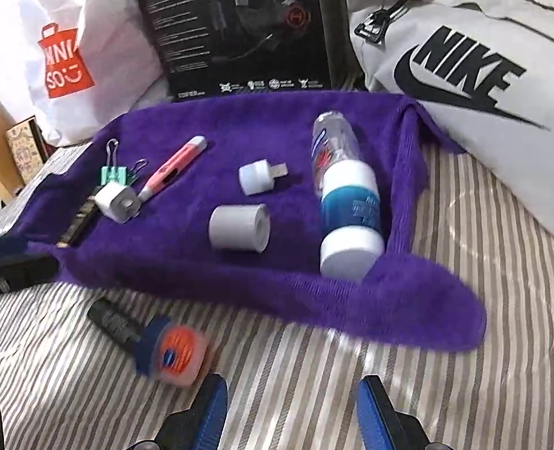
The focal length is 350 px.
Give the depth of the grey Nike bag at <542, 77> relative to the camera. Tell me briefly. -> Close to 0.15 meters.
Is the separation between the purple towel at <228, 272> and the camera under 0.086 meters? Answer yes or no. -> no
distance from camera to the pink cutter at <174, 169>? Tell me briefly. -> 0.31 meters from the camera.
Estimate the camera's range to the blue-and-white bottle at <348, 203>. Answer in a sentence. -> It's roughly 0.19 meters from the lens.
Am I right that the white cube charger at <117, 203> is closer to the camera than the teal binder clip at <114, 173>, or not? Answer yes or no. -> yes
what depth is the black Hecate box at <234, 3> at
Tell me briefly. -> Roughly 0.32 meters from the viewpoint.
Could you estimate how far the spot at <255, 373> is from the camera? Answer in a sentence. -> The spot at <255, 373> sits about 0.18 meters away.
Report the depth value at the spot at <151, 92>. Tell me briefly. -> 0.43 meters.
